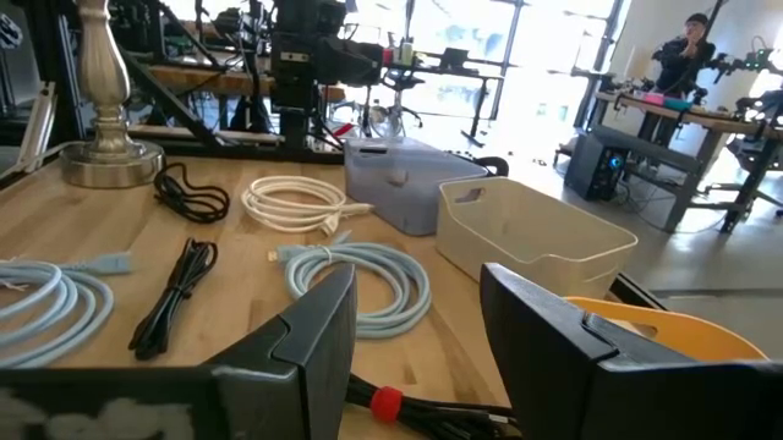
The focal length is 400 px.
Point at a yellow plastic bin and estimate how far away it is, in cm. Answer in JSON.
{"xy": [509, 226], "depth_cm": 55.1}
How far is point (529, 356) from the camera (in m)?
0.083
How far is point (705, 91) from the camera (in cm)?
333.9
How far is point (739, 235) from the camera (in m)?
3.043
